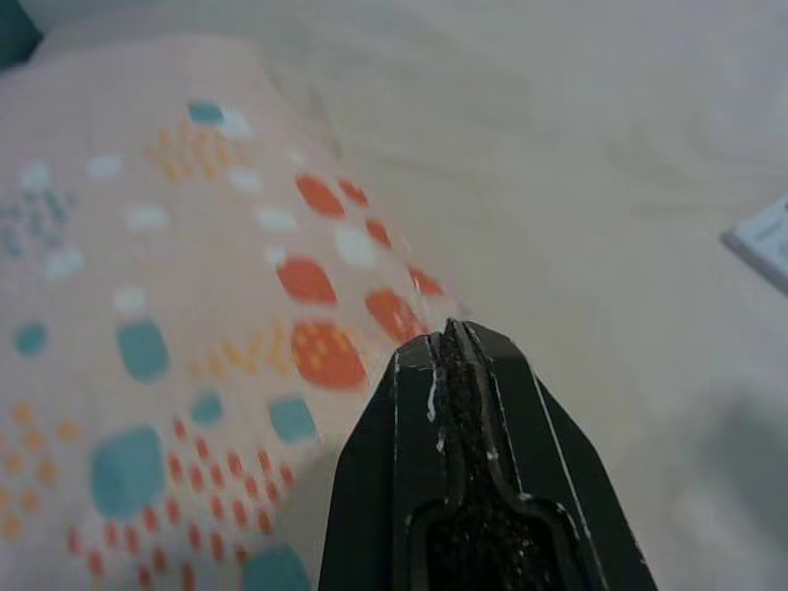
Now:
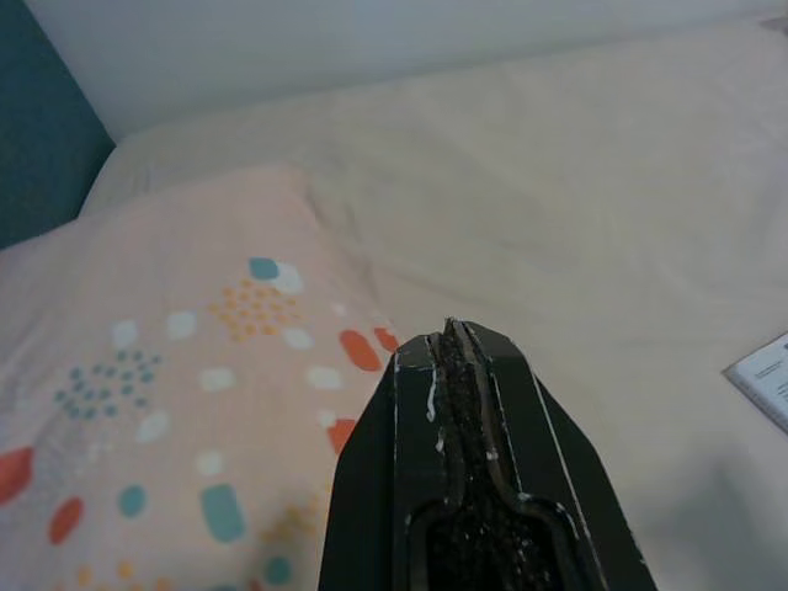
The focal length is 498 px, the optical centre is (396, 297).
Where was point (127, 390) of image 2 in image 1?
[34, 230]
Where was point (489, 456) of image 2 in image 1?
on the gripper
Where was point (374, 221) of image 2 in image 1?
[342, 105]
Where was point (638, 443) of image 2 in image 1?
[632, 315]
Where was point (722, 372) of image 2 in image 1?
[720, 236]
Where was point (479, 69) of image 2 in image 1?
out of view
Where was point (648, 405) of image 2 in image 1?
[643, 277]
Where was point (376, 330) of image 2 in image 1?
[340, 182]
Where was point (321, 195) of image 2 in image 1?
[283, 82]
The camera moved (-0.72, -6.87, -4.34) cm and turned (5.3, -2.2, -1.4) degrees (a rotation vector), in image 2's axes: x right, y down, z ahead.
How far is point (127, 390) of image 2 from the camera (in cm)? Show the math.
In image 1: (34, 230)
Lens distortion: small
Corrected for the turn = (34, 230) rotated by (-5.3, 2.2, 1.4) degrees = (67, 269)
Shift in y = 269 − 390 = -121 px
Pixels from centre = 269 − 297 = -28 px
Depth = (focal length × move down − pixels from centre × move ahead) ÷ shift = (498 × (-6.87) − (-28) × (-4.34)) ÷ (-121) = (-3421.26 − 121.52) ÷ (-121) = -3542.78 ÷ (-121) = 29.3 cm
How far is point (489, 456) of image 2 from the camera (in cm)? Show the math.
In image 1: it moves with the camera, so can't triangulate
Depth by eye ≈ 6.5 cm
